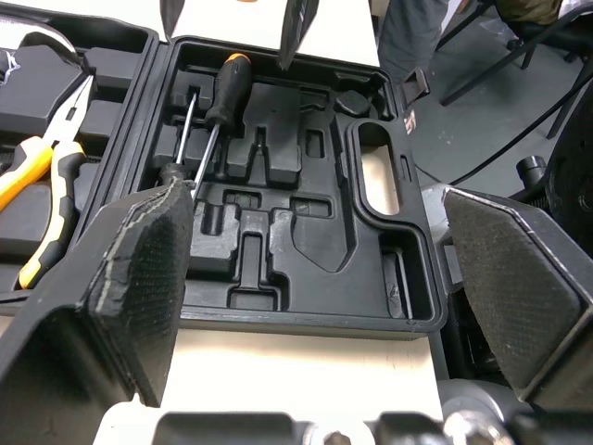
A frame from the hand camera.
- Is point <376, 259> or is point <105, 224> the farther one from the camera?
= point <376, 259>
- Check if point <254, 80> is closer to camera than point <508, 235>.
= no
- Which would the camera see as farther away: point <292, 191> or point <551, 185>?
= point <551, 185>
